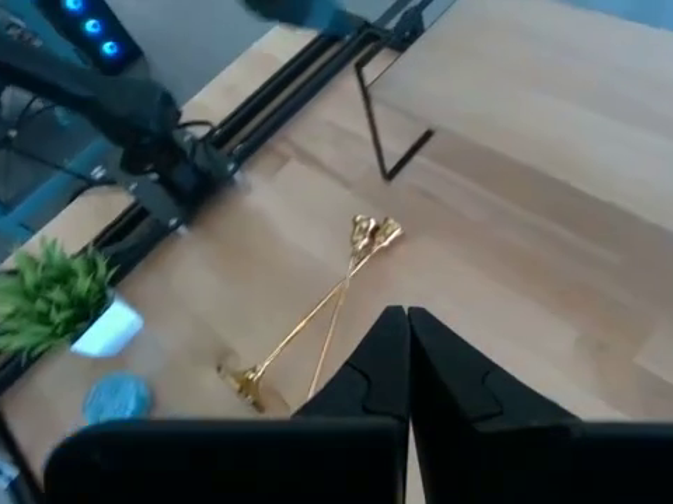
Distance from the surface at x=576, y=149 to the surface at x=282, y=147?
41.0 centimetres.
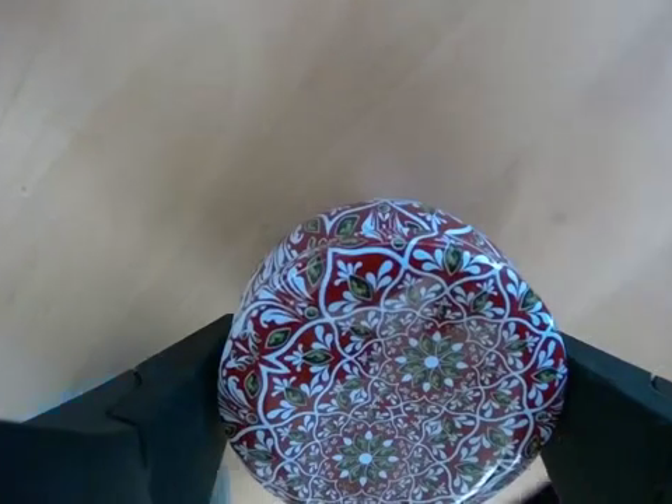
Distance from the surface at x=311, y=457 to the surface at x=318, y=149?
6.4 centimetres.
